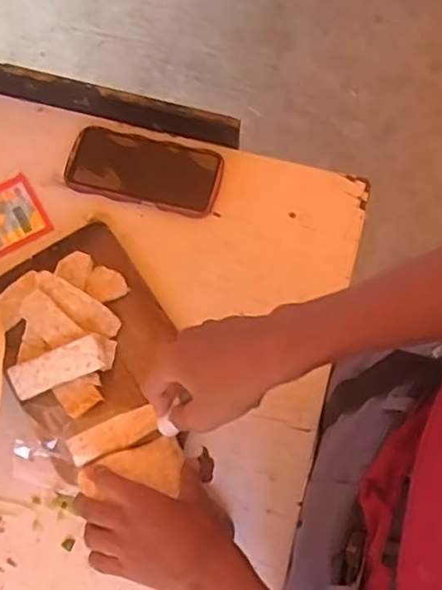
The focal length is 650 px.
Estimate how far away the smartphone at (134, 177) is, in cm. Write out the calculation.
Opposite edges: (69, 154), (219, 186)
Real size across the view: about 16.9 cm
Size in pixels = sqrt((219 - 69)^2 + (186 - 154)^2) = 153 px
Distance = focal length * real size / size in pixels = 650 * 16.9 / 153 = 71.8 cm
